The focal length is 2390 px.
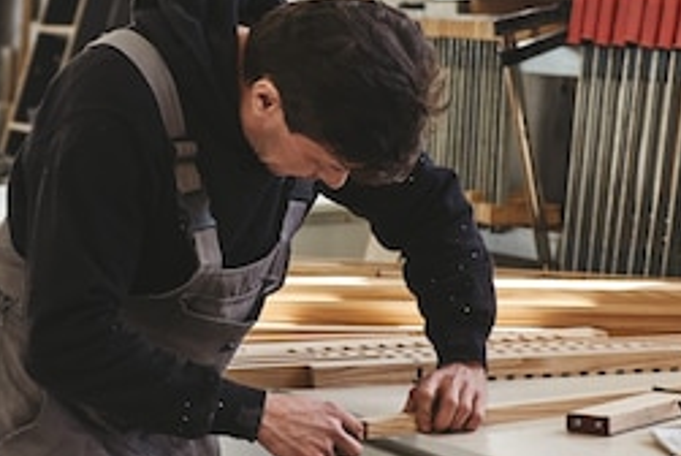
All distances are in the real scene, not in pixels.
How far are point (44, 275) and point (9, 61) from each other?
5881mm

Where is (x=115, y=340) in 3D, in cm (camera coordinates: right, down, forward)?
(-28, 14, 297)

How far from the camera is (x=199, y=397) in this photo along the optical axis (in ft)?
10.0

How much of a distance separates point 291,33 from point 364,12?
0.10m

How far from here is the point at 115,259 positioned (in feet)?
9.73

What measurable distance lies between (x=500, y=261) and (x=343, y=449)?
66.4 inches

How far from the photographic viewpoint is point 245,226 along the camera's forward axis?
3.19 meters

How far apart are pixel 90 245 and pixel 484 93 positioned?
6.25 ft

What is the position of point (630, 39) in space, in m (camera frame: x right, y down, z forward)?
(0.52, -0.34, 4.32)

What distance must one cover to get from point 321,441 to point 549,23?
1.59m

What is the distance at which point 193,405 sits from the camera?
3.05 m

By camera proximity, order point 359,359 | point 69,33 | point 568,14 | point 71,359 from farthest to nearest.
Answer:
point 69,33 → point 568,14 → point 359,359 → point 71,359

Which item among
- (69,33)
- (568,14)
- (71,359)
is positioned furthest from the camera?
(69,33)

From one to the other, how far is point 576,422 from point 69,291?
0.77m

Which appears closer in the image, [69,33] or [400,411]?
[400,411]

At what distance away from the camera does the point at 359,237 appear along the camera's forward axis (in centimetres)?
557

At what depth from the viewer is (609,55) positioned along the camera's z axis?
4.40 metres

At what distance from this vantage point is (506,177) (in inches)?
186

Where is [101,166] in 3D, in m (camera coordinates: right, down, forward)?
(-0.29, -0.08, 2.93)

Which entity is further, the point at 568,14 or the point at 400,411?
the point at 568,14

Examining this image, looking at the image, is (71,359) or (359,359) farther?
(359,359)

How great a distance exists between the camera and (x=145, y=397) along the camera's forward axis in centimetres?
302

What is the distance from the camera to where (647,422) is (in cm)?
334
